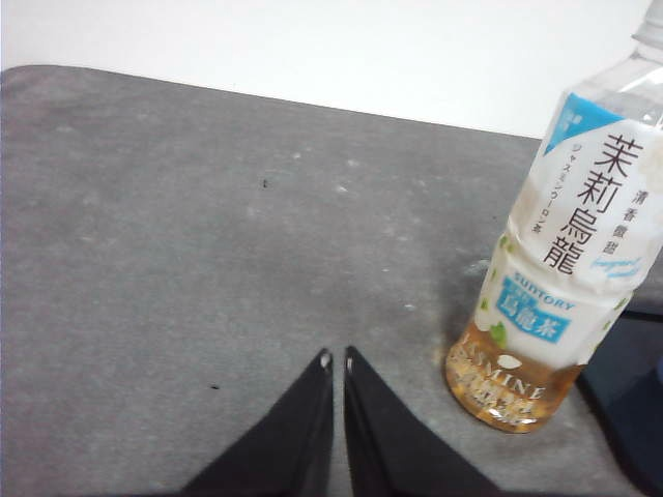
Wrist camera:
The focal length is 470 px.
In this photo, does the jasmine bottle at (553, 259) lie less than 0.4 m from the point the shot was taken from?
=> yep
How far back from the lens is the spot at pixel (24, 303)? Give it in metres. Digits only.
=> 0.273
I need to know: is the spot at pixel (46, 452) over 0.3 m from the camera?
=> nope
